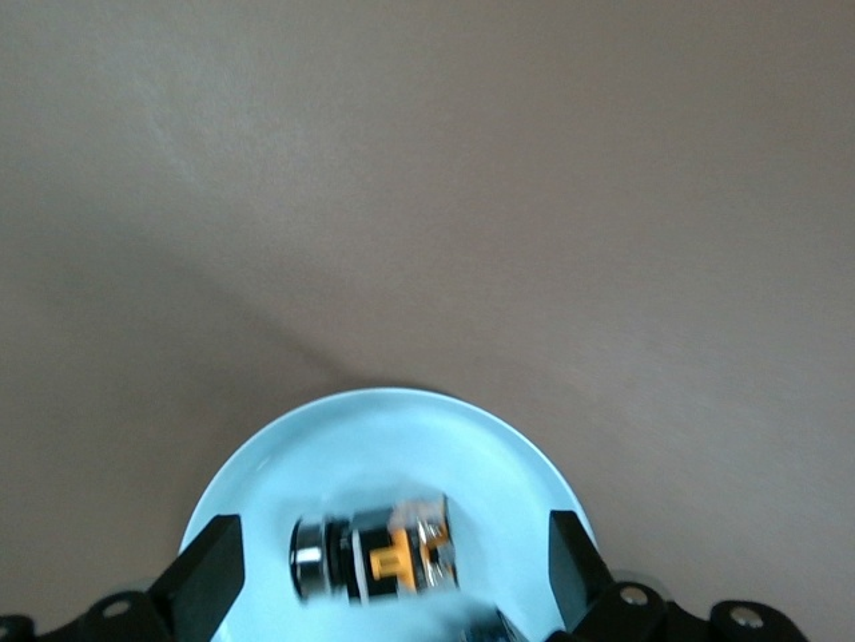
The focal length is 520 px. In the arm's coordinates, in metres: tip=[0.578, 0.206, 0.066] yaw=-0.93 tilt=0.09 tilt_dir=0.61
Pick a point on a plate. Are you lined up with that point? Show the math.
Plate: at (400, 440)
Spot straight below the gripper: (409, 461)
Error right in the image ≈ -0.004 m
Error up in the image ≈ 0.009 m
Image right, in the arm's axes = (cos(yaw), sin(yaw)) = (cos(-0.93), sin(-0.93)) = (0.598, -0.802)
Image up, in the arm's axes = (-sin(yaw), cos(yaw)) = (0.802, 0.598)
Move = error right * image right + error up * image up = -0.004 * (0.598, -0.802) + 0.009 * (0.802, 0.598) = (0.005, 0.009) m
Goal = tip + move = (0.578, 0.206) + (0.005, 0.009) = (0.583, 0.215) m
Length of the move = sqrt(0.005^2 + 0.009^2) = 0.010 m
Lined up (within 0.02 m)? 0.010 < 0.02, so yes
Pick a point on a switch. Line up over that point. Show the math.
Switch: at (380, 558)
Spot straight below the gripper: (409, 461)
Error right in the image ≈ -0.011 m
Error up in the image ≈ -0.030 m
Image right, in the arm's axes = (cos(yaw), sin(yaw)) = (cos(-0.93), sin(-0.93)) = (0.598, -0.802)
Image up, in the arm's axes = (-sin(yaw), cos(yaw)) = (0.802, 0.598)
Move = error right * image right + error up * image up = -0.011 * (0.598, -0.802) + (-0.030) * (0.802, 0.598) = (-0.031, -0.009) m
Goal = tip + move = (0.578, 0.206) + (-0.031, -0.009) = (0.547, 0.197) m
Length of the move = sqrt((-0.031)^2 + (-0.009)^2) = 0.032 m
Already lined up (within 0.02 m)? 0.032 >= 0.02, so no
